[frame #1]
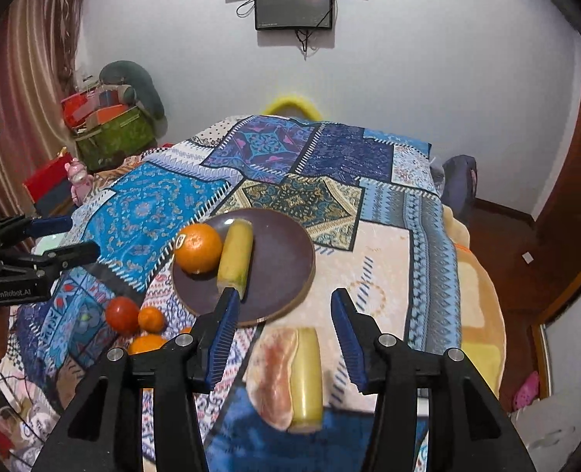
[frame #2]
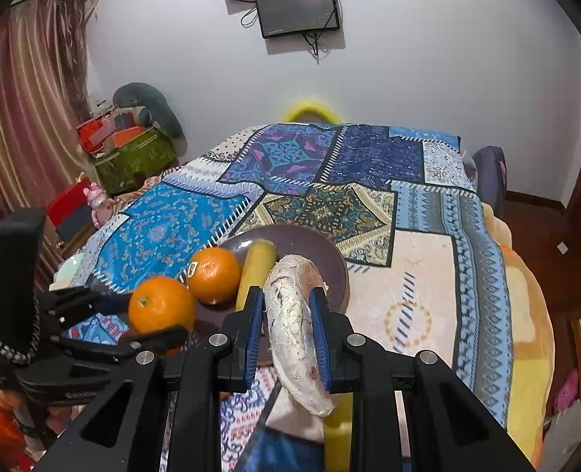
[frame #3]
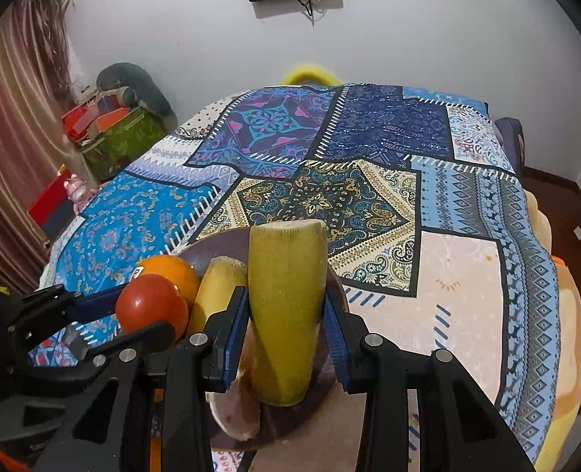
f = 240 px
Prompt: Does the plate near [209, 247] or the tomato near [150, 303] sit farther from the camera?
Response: Checking the plate near [209, 247] against the tomato near [150, 303], the farther from the camera turns out to be the plate.

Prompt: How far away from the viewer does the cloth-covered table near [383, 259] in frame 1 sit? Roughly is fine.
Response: Along the camera's viewing axis, the cloth-covered table near [383, 259] in frame 1 is 33 cm out.

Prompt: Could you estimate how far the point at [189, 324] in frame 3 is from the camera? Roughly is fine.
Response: The camera is separated from the point at [189, 324] in frame 3 by 16 cm.

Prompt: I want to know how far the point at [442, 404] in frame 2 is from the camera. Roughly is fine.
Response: The range from the camera to the point at [442, 404] in frame 2 is 4 cm.

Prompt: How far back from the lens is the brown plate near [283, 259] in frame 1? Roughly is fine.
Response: Seen from the camera, the brown plate near [283, 259] in frame 1 lies at a depth of 32 cm.

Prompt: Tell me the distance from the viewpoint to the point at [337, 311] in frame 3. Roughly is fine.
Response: The distance from the camera to the point at [337, 311] in frame 3 is 10 cm.

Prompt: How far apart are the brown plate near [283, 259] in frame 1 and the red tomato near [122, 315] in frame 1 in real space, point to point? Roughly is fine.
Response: The brown plate near [283, 259] in frame 1 and the red tomato near [122, 315] in frame 1 sit about 22 cm from each other.

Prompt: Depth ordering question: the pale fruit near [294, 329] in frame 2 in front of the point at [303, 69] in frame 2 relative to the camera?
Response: yes

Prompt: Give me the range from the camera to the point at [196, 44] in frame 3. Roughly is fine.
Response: The estimated depth of the point at [196, 44] in frame 3 from the camera is 90 cm.

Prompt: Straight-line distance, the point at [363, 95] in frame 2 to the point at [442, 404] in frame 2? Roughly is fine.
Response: The point at [442, 404] in frame 2 lies at a distance from the point at [363, 95] in frame 2 of about 132 cm.

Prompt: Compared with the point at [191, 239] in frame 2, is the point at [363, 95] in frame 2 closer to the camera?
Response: no

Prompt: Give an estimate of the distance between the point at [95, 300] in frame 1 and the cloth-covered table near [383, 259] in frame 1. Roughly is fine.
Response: The point at [95, 300] in frame 1 and the cloth-covered table near [383, 259] in frame 1 sit about 42 cm from each other.

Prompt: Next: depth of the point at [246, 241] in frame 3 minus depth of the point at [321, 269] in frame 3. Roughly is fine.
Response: Depth-wise, the point at [246, 241] in frame 3 exceeds the point at [321, 269] in frame 3 by 11 cm.

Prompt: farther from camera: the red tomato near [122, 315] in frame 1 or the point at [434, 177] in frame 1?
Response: Ranking the red tomato near [122, 315] in frame 1 and the point at [434, 177] in frame 1 by depth, the farther comes out as the point at [434, 177] in frame 1.

